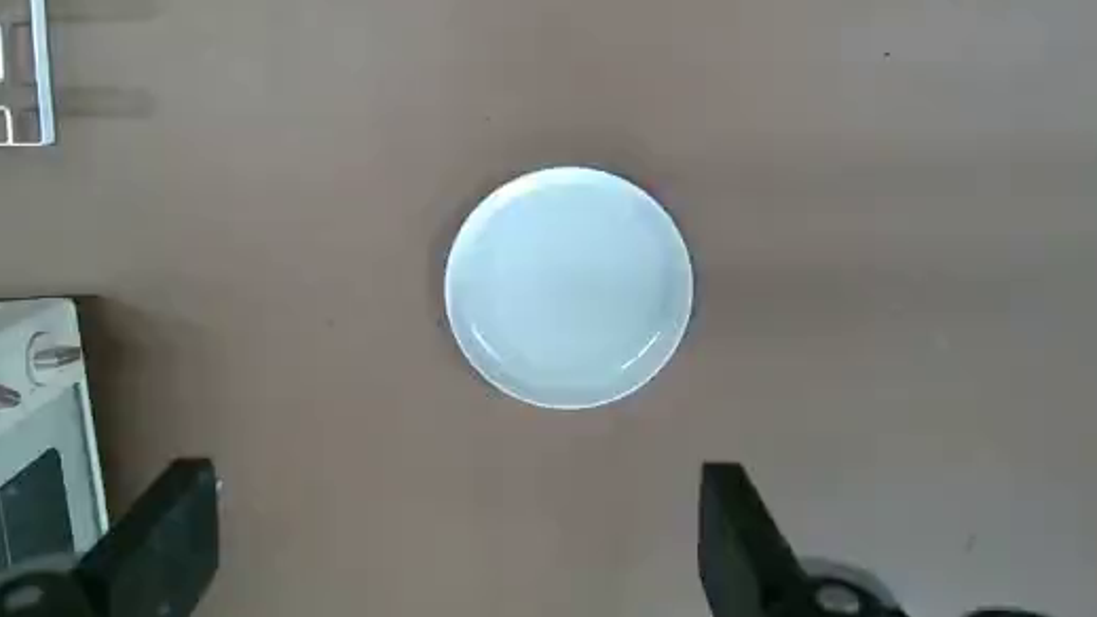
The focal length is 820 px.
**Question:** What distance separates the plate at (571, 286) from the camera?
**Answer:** Depth: 0.622 metres.

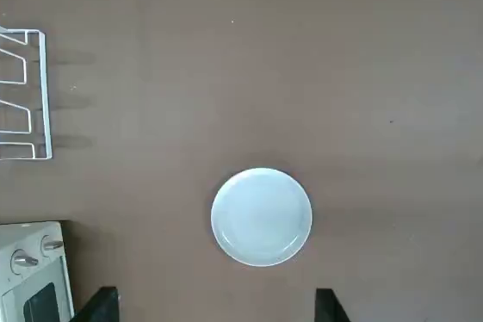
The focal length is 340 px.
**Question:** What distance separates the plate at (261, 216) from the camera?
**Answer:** Depth: 0.622 metres.

